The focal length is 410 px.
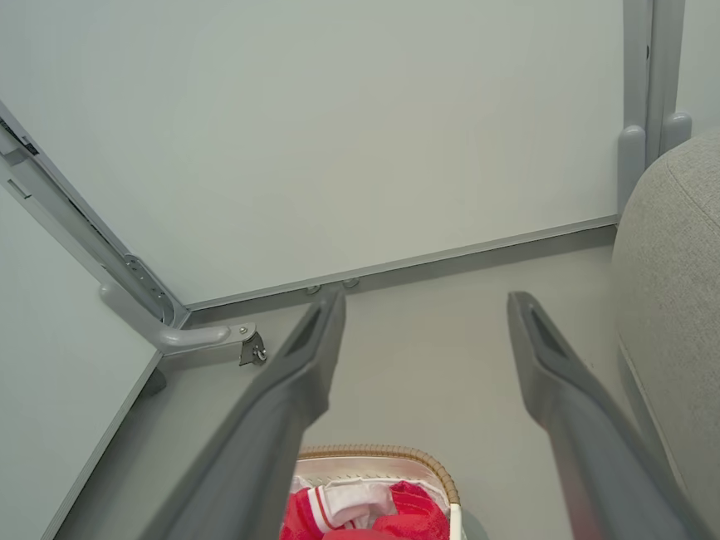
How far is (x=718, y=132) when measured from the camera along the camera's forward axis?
32.6 centimetres

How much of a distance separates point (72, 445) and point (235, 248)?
1.354 ft

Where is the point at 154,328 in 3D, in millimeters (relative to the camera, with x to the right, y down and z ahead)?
(-399, 115, 846)

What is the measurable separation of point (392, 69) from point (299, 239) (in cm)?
36.0

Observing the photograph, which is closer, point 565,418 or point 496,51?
point 565,418

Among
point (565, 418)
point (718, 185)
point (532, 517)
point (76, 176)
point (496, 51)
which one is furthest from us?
point (76, 176)

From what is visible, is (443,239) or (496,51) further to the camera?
(443,239)

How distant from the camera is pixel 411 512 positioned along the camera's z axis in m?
0.421

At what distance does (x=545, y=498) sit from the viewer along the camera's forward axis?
1.521 feet

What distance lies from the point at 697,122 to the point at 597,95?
0.169 metres

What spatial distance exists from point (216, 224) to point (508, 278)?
22.37 inches

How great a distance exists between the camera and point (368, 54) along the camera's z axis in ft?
1.894

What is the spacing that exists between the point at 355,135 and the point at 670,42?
0.469 m

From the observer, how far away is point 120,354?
2.609ft

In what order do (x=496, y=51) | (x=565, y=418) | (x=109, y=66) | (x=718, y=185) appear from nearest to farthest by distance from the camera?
(x=565, y=418) → (x=718, y=185) → (x=496, y=51) → (x=109, y=66)

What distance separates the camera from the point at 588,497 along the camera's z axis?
59 mm

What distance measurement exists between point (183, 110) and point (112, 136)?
147 mm

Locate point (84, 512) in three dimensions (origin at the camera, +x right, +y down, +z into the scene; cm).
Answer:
(-47.5, 42.0, 74.8)

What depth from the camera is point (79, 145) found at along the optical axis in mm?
747

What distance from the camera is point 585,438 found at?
0.065m

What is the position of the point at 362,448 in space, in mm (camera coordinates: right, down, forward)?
(3, 192, 443)

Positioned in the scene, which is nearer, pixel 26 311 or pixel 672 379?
pixel 672 379

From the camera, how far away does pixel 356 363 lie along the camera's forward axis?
2.467 ft
